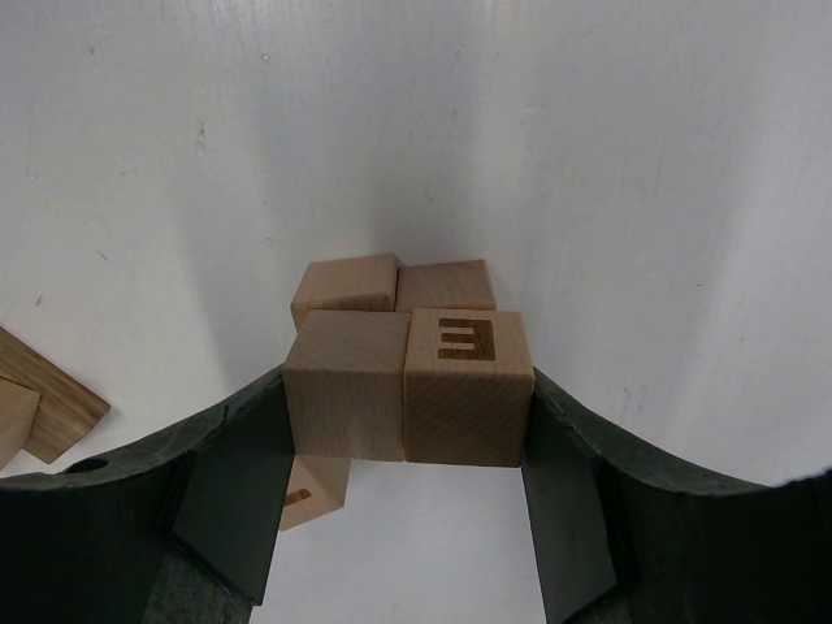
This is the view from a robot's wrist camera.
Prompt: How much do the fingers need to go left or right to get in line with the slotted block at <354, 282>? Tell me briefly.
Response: Best guess: 0.7 in left.

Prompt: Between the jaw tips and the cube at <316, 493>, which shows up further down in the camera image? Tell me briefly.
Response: The cube at <316, 493> is further down in the camera image.

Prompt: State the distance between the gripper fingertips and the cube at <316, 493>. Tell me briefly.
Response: Around 2.8 in, I'd say.

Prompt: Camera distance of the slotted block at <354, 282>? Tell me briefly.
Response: I'd say 6.1 in.

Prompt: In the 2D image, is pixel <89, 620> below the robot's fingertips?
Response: Yes.

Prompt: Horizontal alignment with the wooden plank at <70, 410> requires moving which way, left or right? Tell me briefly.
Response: left

